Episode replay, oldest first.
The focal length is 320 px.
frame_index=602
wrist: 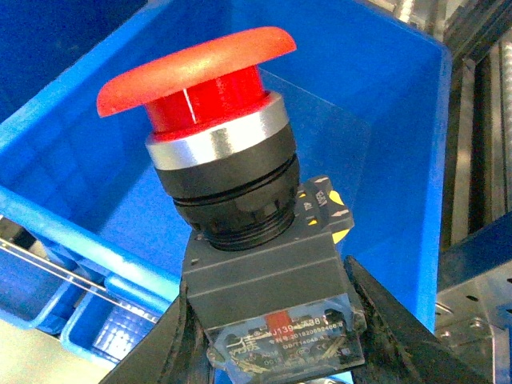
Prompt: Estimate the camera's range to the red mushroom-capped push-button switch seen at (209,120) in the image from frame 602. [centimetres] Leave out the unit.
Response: 6.5

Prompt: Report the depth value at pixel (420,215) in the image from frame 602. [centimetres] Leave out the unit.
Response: 29.8

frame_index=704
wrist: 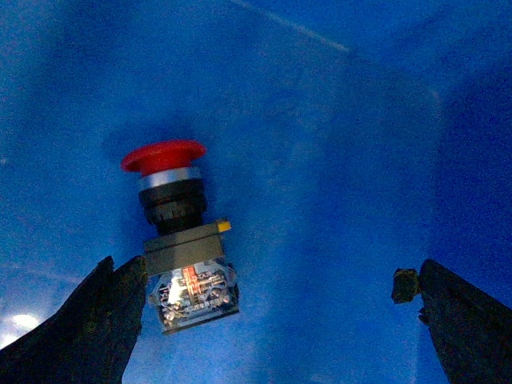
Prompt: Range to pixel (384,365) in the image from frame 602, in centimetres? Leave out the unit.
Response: 7.0

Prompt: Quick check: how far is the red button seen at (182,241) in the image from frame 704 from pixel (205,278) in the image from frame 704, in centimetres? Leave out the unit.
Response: 2.0

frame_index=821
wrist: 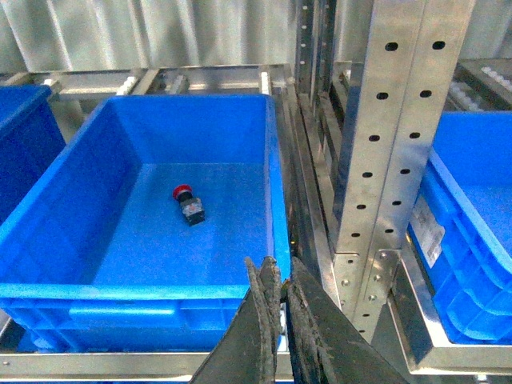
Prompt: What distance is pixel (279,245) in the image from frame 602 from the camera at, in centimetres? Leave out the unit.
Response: 7.4

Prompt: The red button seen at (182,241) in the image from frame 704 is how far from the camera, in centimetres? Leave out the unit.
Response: 13.8

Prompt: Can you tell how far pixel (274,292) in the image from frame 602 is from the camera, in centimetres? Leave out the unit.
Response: 7.2

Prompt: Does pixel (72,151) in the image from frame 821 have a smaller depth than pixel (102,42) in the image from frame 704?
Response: no

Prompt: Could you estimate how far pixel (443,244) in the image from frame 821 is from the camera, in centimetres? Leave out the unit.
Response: 40.1

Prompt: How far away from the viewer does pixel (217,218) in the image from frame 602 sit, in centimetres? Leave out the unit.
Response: 7.0

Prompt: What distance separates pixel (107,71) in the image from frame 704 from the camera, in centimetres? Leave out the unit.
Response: 17.3

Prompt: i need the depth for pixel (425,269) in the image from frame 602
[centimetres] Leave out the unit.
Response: 25.9

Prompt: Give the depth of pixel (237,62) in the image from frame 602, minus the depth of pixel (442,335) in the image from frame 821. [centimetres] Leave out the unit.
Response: -33.6

